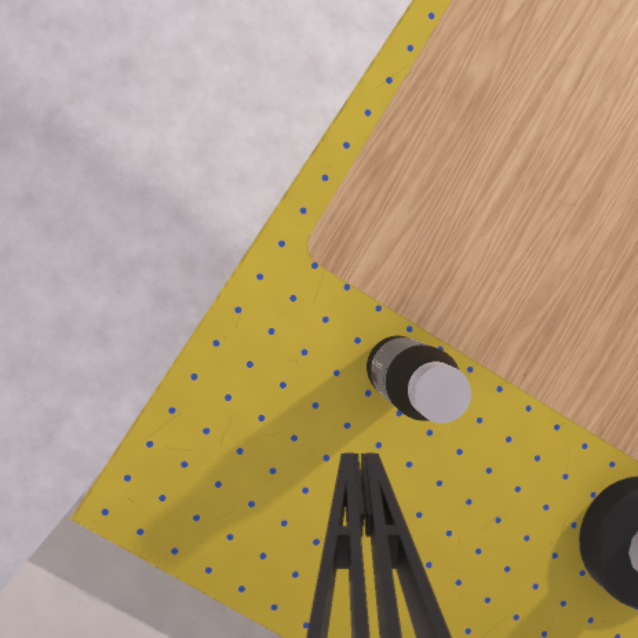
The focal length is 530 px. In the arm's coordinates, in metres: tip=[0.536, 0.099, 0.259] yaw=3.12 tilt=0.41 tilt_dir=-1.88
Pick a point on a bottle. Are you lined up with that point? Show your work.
Bottle: at (419, 379)
Going straight down, the gripper lands at: (299, 357)
Offset right in the image ≈ 0.054 m
Offset up in the image ≈ 0.000 m
Image right, in the arm's axes = (cos(yaw), sin(yaw)) = (cos(3.12), sin(3.12)) = (-1.000, 0.022)
Image up, in the arm's axes = (-sin(yaw), cos(yaw)) = (-0.022, -1.000)
Move = offset right × image right + offset up × image up = 0.054 × (-1.000, 0.022) + 0.000 × (-0.022, -1.000) = (-0.054, 0.001) m
New position = tip + move = (0.536, 0.099) + (-0.054, 0.001) = (0.482, 0.100) m
Length of the move = √((-0.054)² + 0.001²) = 0.054 m
Lined up (within 0.02 m)? 0.054 ≥ 0.02, so no
